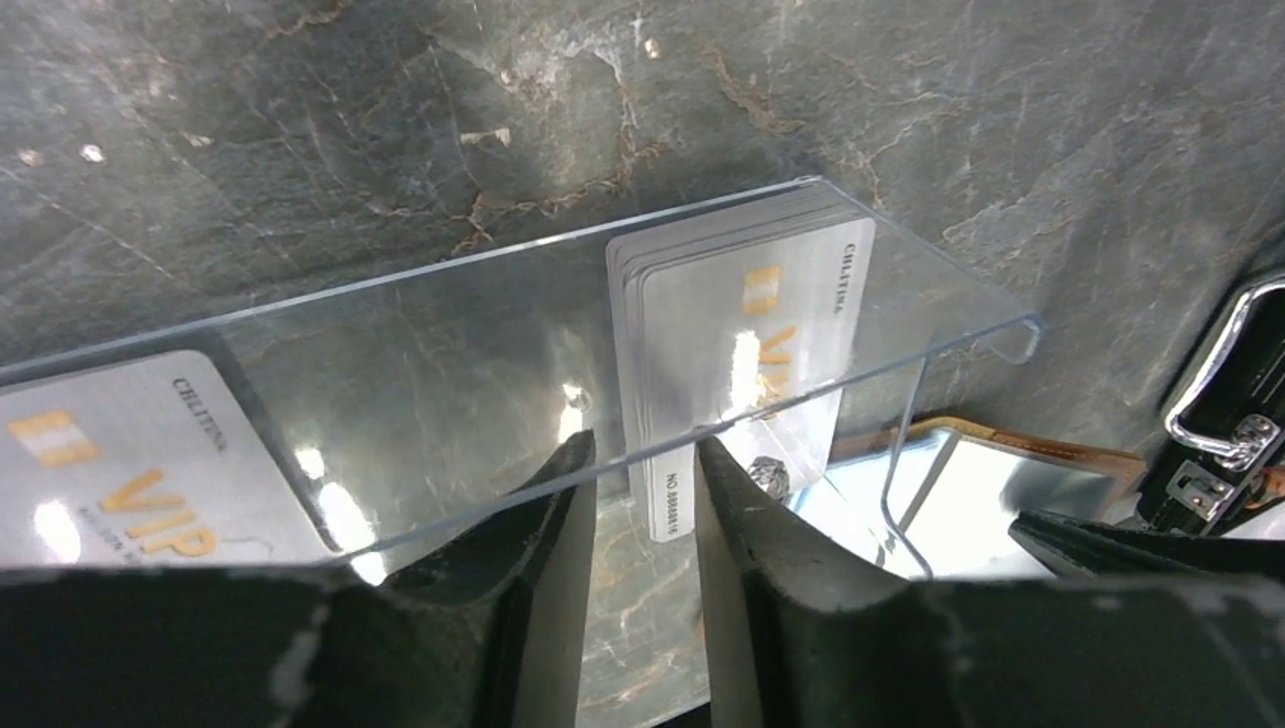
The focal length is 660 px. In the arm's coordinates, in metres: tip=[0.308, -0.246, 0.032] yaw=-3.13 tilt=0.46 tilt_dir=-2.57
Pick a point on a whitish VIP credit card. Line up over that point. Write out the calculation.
Whitish VIP credit card: pixel (144, 484)
Spot straight below the gripper: (636, 434)
Offset right in the image ≈ -0.099 m
Offset up in the image ≈ 0.007 m (as if seen from straight overhead; perspective puts the point's pixel below the landing spot)
Image right, in the arm's axes = (cos(yaw), sin(yaw)) = (cos(-3.13), sin(-3.13)) = (-1.000, -0.012)
Image up, in the arm's axes = (-sin(yaw), cos(yaw)) = (0.012, -1.000)
Move = offset right * image right + offset up * image up = -0.099 * (-1.000, -0.012) + 0.007 * (0.012, -1.000) = (0.099, -0.006) m
Target = tip + move = (0.308, -0.246) + (0.099, -0.006) = (0.407, -0.252) m
Length of the move = sqrt(0.099^2 + (-0.006)^2) = 0.099 m
Lined up already (within 0.02 m)? 0.099 >= 0.02, so no
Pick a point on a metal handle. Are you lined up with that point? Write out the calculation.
Metal handle: pixel (1238, 451)
Spot straight below the gripper: (636, 434)
Offset right in the image ≈ 0.310 m
Offset up in the image ≈ -0.118 m
Image right, in the arm's axes = (cos(yaw), sin(yaw)) = (cos(-3.13), sin(-3.13)) = (-1.000, -0.012)
Image up, in the arm's axes = (-sin(yaw), cos(yaw)) = (0.012, -1.000)
Move = offset right * image right + offset up * image up = 0.310 * (-1.000, -0.012) + (-0.118) * (0.012, -1.000) = (-0.311, 0.114) m
Target = tip + move = (0.308, -0.246) + (-0.311, 0.114) = (-0.003, -0.132) m
Length of the move = sqrt((-0.311)^2 + 0.114^2) = 0.331 m
Lined up (within 0.02 m)? 0.331 >= 0.02, so no
